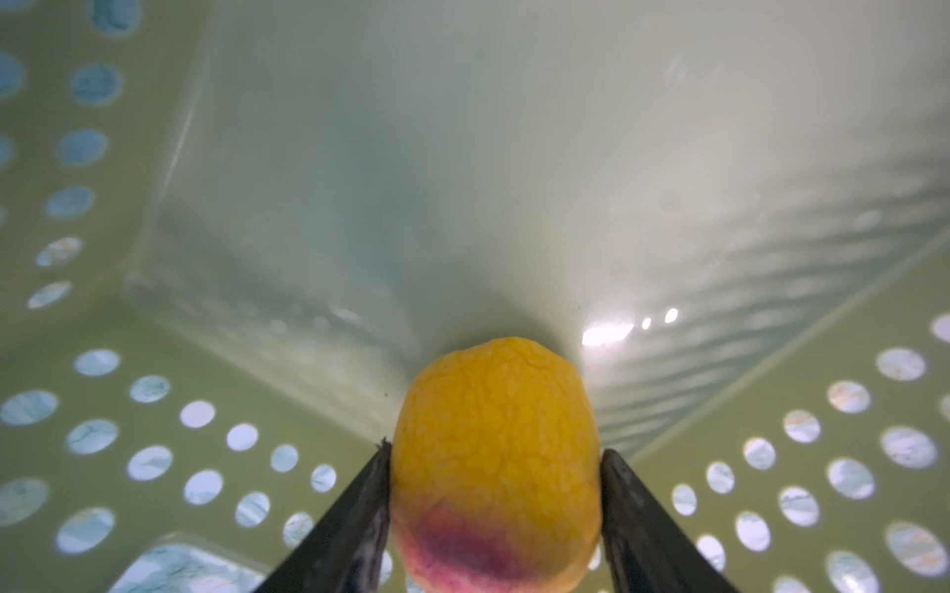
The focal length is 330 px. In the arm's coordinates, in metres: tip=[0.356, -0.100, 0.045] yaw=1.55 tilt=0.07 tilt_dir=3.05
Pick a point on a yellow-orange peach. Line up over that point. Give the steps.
Yellow-orange peach: at (496, 461)
Spot straight below the gripper: (490, 467)
Gap right in the image ≈ 0.002 m
Gap up in the image ≈ 0.016 m
Image right, in the arm's axes = (cos(yaw), sin(yaw)) = (cos(1.55), sin(1.55)) = (0.021, 1.000)
Image up, in the arm's axes = (-sin(yaw), cos(yaw)) = (-1.000, 0.021)
Move = gap right * image right + gap up * image up = 0.002 * (0.021, 1.000) + 0.016 * (-1.000, 0.021) = (-0.016, 0.002) m
Target = tip + move = (0.356, -0.100) + (-0.016, 0.002) = (0.340, -0.098) m
Distance to move = sqrt((-0.016)^2 + 0.002^2) = 0.016 m
Lined up before moving (within 0.02 m)? 0.016 < 0.02, so yes
